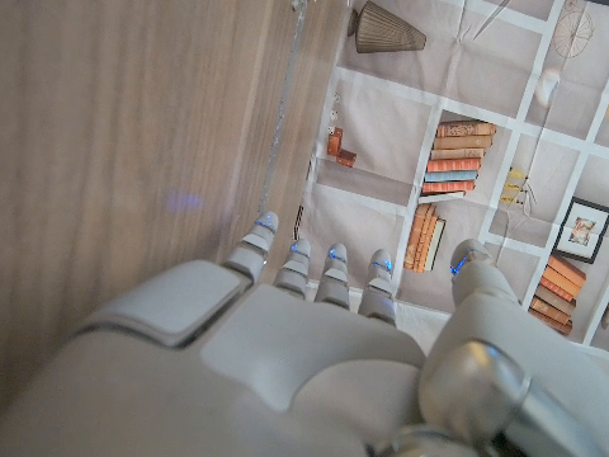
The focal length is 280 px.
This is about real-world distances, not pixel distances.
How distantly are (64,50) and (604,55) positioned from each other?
71.7cm

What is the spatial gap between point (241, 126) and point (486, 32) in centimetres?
50.1

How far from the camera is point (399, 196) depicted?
525 mm

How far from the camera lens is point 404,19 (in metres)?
0.470

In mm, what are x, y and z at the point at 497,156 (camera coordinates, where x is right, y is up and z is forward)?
(365, 125, 484)

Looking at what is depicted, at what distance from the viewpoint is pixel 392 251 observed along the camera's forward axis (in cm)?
54.7

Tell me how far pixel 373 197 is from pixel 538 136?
1.057 feet

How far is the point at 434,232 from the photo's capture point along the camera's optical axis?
528mm

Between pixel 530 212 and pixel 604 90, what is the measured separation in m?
0.228

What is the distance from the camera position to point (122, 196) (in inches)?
4.50

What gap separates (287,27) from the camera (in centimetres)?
23.3

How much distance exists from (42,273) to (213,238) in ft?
0.358

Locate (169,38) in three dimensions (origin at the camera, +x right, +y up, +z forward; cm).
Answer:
(-4.8, 6.4, 11.6)

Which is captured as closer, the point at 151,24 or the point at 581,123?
the point at 151,24

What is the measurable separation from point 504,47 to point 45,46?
1.988 feet

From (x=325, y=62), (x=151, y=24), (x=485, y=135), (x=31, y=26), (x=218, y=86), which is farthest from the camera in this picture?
(x=485, y=135)

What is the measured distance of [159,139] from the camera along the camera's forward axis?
125 millimetres

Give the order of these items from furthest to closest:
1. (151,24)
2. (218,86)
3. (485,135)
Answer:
(485,135)
(218,86)
(151,24)

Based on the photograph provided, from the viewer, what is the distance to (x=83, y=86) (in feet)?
0.296

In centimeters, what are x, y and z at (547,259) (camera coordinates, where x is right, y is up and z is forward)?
(50.0, -5.9, 50.6)

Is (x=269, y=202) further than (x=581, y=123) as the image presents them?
No

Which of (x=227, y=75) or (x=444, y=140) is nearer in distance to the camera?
(x=227, y=75)

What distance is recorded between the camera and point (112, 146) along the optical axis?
10.4 cm
